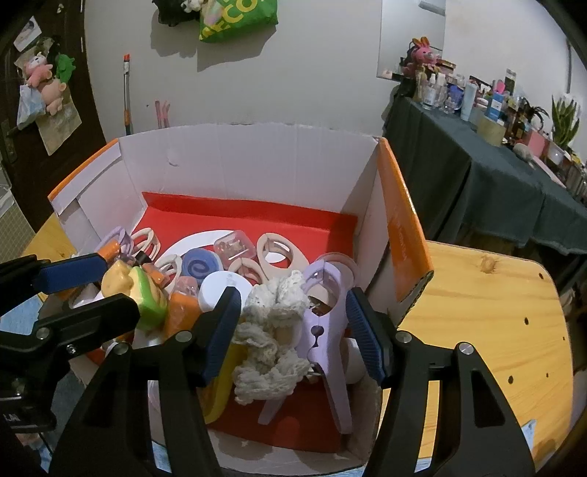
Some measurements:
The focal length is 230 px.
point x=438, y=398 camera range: 11.4 cm
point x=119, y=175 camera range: 20.2 cm
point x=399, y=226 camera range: 9.7 cm
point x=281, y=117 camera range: 97.3 cm
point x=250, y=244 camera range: 20.5 cm
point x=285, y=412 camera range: 11.0 cm
